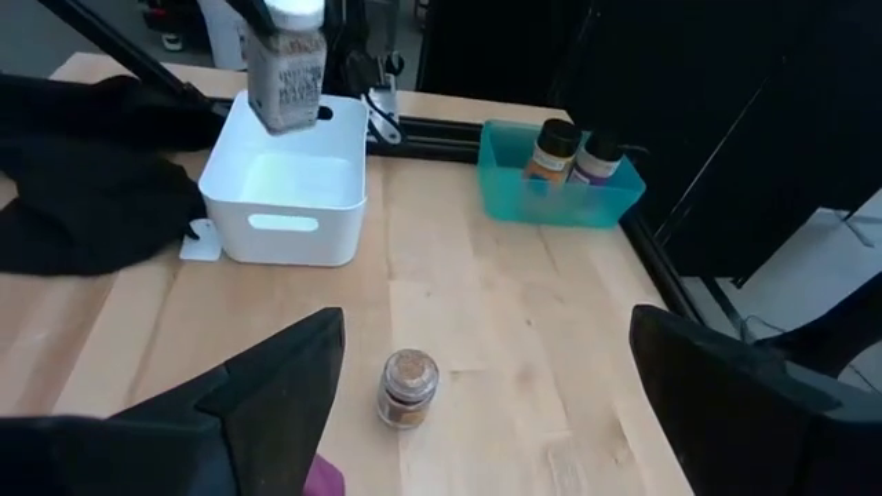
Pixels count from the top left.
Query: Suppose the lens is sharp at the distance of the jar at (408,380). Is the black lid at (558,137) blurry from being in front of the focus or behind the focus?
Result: behind the focus
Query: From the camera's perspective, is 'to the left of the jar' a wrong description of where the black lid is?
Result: yes
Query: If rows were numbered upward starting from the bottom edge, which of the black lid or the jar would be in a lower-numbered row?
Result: the jar
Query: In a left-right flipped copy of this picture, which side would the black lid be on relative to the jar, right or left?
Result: left
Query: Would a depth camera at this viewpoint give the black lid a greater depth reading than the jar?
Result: yes
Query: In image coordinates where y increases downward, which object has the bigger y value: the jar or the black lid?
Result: the jar
